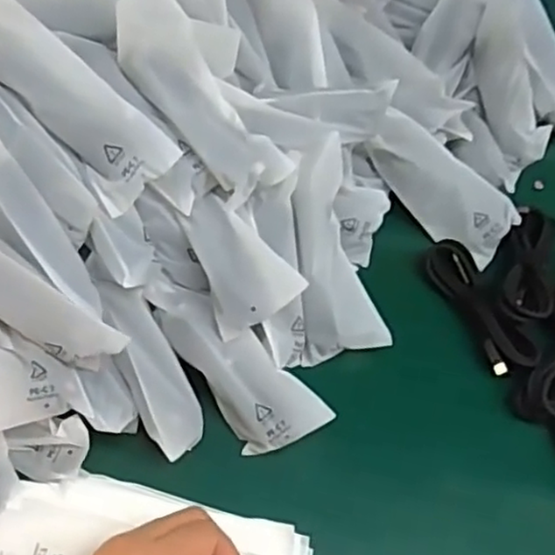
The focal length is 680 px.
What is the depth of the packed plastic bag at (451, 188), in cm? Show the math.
Edges: (372, 137), (499, 242)
Physical size ≈ 12.5 cm
Apparent size = √((499 - 372)² + (242 - 137)²) = 165 px
Distance from the camera = focal length · physical size / apparent size = 680 · 12.5 / 165 = 51.5 cm
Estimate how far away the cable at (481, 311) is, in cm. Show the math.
Edges: (436, 243), (522, 370)
Physical size ≈ 11.0 cm
Apparent size = √((522 - 436)² + (370 - 243)²) = 153 px
Distance from the camera = focal length · physical size / apparent size = 680 · 11.0 / 153 = 48.9 cm
